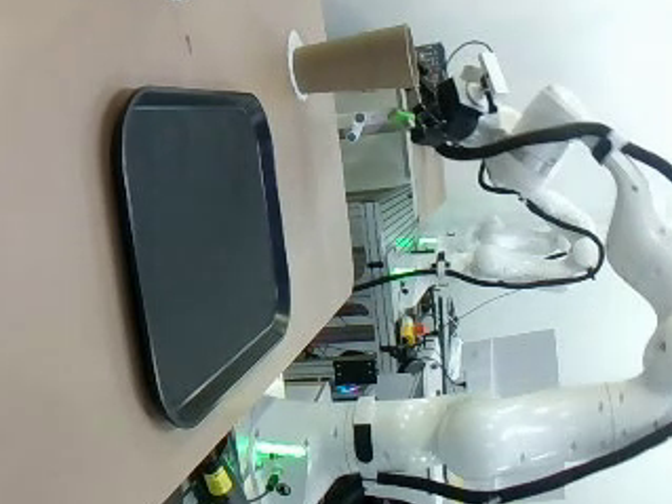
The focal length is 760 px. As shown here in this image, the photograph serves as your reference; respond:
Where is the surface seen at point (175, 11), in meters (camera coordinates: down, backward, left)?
(-0.209, -0.631, 0.137)

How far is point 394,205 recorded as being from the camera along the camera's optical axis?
111.09 inches

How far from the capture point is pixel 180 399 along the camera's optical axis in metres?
0.58

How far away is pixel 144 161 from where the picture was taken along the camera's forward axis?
0.55 m

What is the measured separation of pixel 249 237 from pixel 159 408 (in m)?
0.26

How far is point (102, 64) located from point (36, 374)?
0.22 m

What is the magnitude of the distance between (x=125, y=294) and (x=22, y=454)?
6.21 inches

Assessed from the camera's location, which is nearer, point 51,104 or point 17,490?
point 17,490

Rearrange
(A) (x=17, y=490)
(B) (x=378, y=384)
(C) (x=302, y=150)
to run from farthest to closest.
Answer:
(B) (x=378, y=384), (C) (x=302, y=150), (A) (x=17, y=490)

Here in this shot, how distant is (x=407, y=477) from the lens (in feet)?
3.51

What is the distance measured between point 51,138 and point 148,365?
17.5 cm

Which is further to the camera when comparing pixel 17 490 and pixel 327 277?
pixel 327 277

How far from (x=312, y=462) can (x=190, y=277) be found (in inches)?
21.63

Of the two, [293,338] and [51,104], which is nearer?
[51,104]

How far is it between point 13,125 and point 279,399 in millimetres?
815

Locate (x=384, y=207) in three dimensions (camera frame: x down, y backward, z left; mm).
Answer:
(-162, -2794, -178)

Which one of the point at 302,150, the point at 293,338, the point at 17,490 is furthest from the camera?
the point at 302,150

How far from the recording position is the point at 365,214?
271.9 centimetres

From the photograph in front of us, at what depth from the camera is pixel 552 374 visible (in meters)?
2.48

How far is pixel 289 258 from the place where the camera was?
35.38 inches

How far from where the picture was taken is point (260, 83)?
0.84 meters

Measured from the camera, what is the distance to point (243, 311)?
0.73 m

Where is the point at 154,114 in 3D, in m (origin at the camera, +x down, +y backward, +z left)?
(-0.107, -0.575, 0.140)
